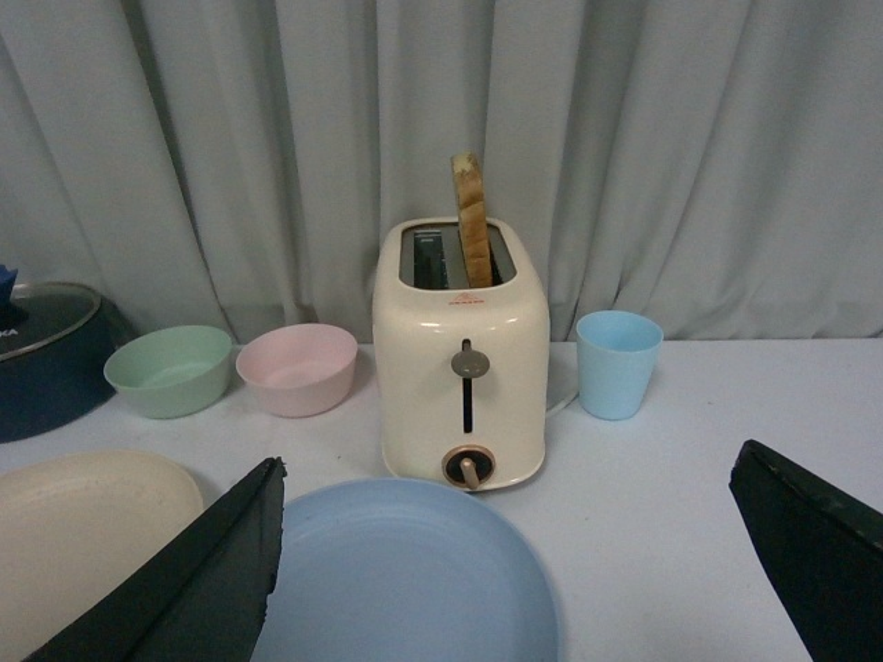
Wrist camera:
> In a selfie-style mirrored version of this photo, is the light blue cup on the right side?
No.
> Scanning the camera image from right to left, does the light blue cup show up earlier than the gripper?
Yes.
